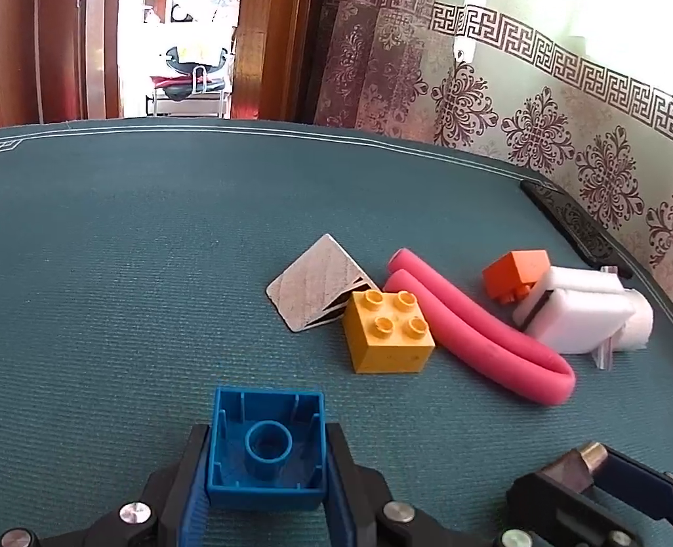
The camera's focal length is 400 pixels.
Estimate depth: the teal table mat at x=63, y=280. In cm, please. Answer 'missing' if you can't see it.
=> 17.2
Give a pixel on an orange brick, and its distance along the optical axis in cm. Answer 'missing' if you can't see it.
=> x=515, y=276, 21.3 cm
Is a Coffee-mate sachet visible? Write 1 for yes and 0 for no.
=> 0
Estimate how far from the lens the yellow brick is. In cm, please. Answer 'missing' if you can't see it.
=> 16.0
What's the distance to the spot at x=187, y=486 from the camera position in cm?
=> 7.6
